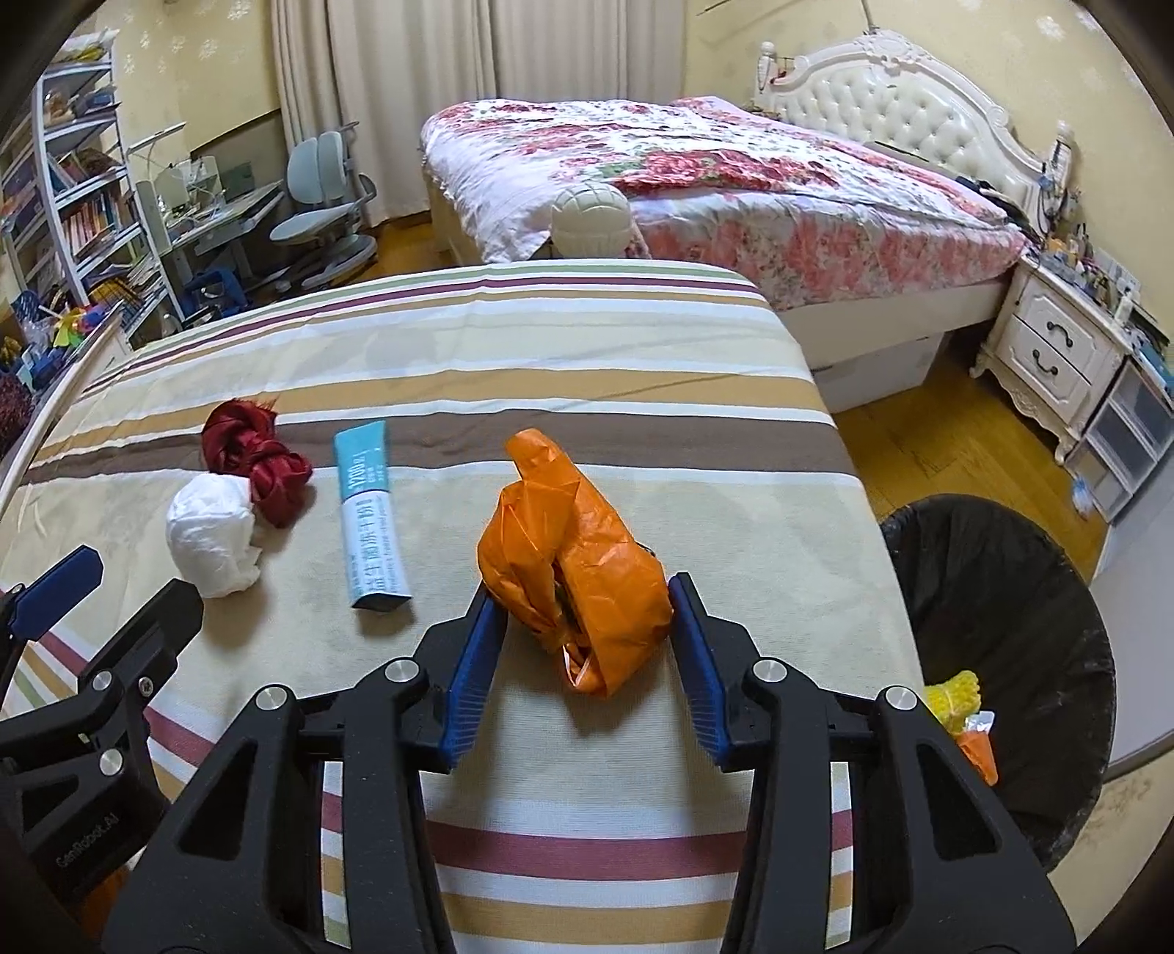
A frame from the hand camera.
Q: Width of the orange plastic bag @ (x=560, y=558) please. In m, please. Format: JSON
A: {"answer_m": 0.035}
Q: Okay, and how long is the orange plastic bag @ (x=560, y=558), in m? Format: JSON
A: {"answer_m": 0.054}
